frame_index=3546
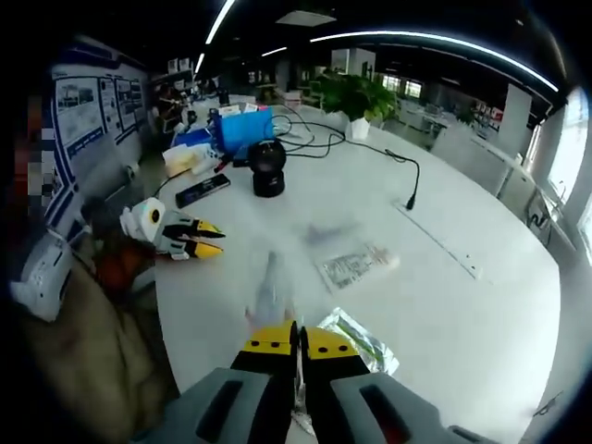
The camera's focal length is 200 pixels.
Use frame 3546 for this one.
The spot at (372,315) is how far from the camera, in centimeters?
26.9 cm
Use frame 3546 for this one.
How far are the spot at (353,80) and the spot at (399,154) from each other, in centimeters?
38.2 cm
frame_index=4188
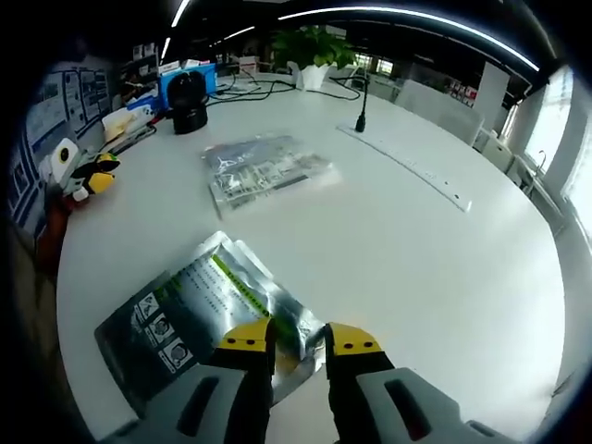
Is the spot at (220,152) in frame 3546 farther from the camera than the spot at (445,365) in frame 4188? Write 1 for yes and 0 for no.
1
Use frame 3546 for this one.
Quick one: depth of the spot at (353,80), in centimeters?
64.8 cm
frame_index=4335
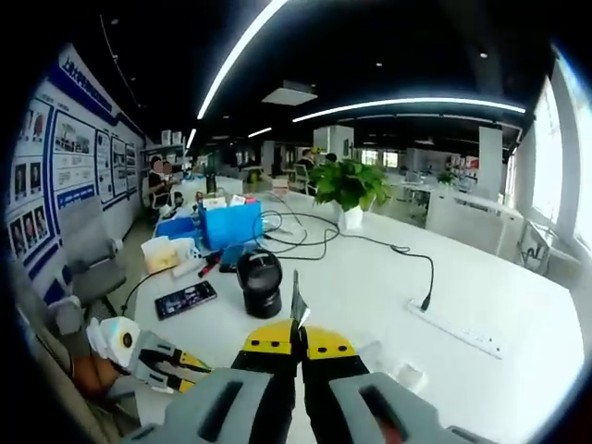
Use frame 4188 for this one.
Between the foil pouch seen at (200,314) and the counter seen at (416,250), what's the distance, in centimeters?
19.8 cm
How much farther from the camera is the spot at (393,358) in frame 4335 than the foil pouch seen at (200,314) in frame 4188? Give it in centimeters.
15.1 cm
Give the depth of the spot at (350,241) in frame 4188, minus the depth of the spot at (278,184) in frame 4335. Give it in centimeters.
-119.8 cm
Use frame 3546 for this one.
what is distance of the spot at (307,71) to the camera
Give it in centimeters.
429.9 cm
